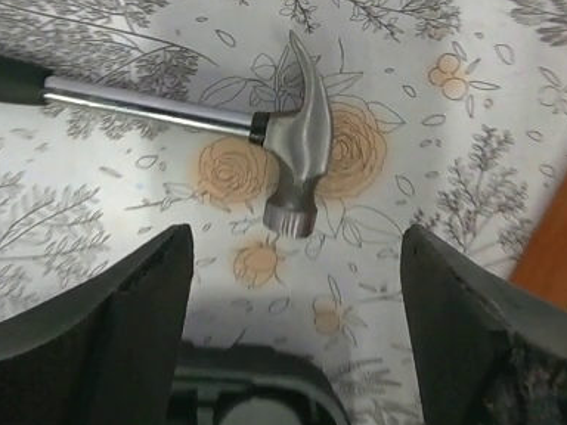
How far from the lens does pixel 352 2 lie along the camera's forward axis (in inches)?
8.19

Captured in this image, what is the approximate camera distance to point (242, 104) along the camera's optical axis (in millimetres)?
219

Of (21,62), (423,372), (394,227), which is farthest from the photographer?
(394,227)

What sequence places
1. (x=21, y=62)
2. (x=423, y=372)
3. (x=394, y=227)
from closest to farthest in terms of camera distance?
(x=423, y=372), (x=21, y=62), (x=394, y=227)

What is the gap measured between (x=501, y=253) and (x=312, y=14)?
0.395ft

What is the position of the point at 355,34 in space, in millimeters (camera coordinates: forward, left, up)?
(211, -27, 67)

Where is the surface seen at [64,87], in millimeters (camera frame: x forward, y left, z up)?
(212, 81, 46)

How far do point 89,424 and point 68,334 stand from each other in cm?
1.3

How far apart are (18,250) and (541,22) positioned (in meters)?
0.223

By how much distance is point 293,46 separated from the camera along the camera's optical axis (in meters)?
0.211

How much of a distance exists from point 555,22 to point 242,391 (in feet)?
0.609

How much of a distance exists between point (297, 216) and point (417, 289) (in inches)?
3.42

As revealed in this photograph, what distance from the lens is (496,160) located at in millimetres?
222

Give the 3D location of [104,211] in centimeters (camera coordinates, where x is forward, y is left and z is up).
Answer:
(23.2, 7.1, 0.1)

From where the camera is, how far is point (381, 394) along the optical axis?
0.250 meters

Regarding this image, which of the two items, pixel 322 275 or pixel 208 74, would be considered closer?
pixel 208 74

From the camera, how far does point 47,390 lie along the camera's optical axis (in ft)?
0.225

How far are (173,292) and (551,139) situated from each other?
163 millimetres

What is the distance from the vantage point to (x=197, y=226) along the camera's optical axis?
23.2 cm

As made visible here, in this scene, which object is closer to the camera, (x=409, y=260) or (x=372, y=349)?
(x=409, y=260)

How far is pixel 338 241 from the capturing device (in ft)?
0.763

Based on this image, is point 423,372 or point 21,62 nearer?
point 423,372

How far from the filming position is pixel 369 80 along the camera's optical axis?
0.707 ft
